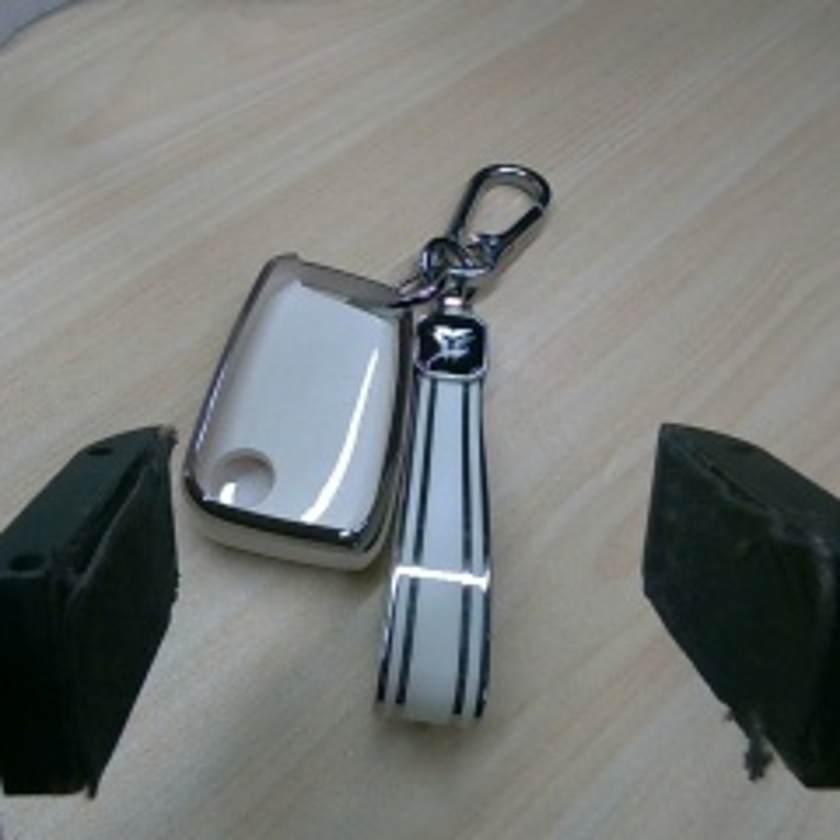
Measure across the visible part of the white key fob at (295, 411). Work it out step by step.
Physical span ≈ 4.2 cm
Edge pixels: (212, 385), (402, 445)
Apparent span = √((402 − 212)² + (445 − 385)²) = 199 px
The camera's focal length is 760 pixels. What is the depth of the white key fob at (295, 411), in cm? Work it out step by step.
Depth = focal length × physical span ÷ apparent span = 760 × 4.2 ÷ 199 = 16.0 cm
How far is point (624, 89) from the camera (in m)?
0.231
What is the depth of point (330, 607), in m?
0.147
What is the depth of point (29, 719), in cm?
6.8
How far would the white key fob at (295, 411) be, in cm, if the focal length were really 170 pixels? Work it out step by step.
Depth = focal length × physical span ÷ apparent span = 170 × 4.2 ÷ 199 = 3.6 cm
